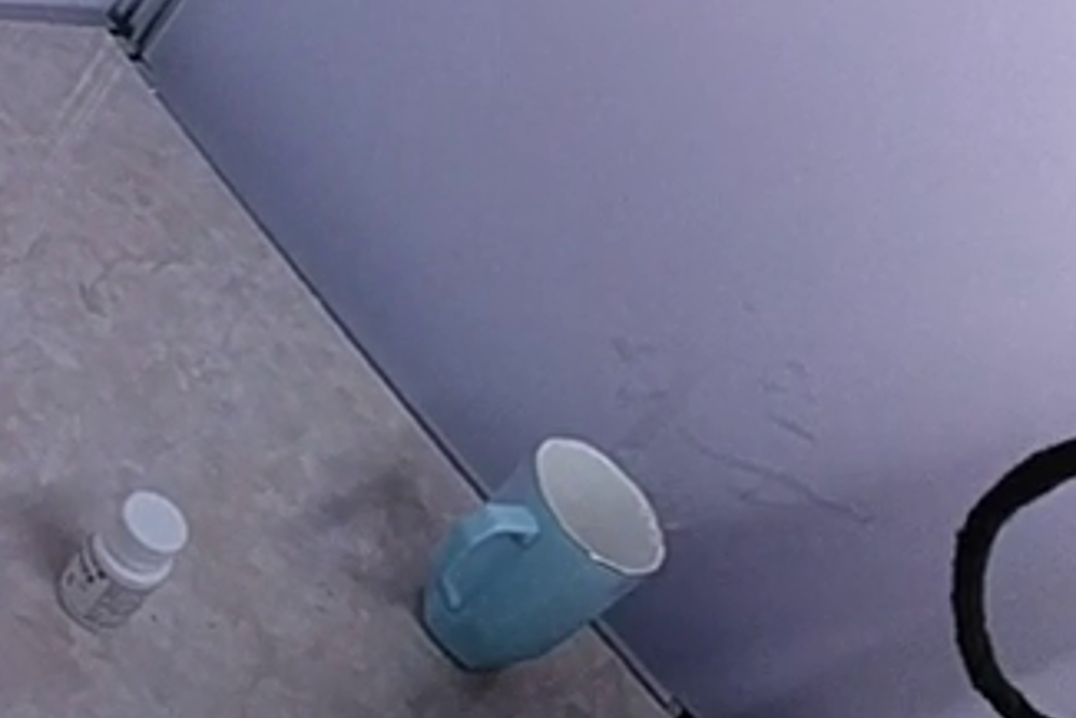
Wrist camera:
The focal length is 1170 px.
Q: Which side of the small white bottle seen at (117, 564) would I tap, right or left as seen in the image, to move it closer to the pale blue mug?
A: left
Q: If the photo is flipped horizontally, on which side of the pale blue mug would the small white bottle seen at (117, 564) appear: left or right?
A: right
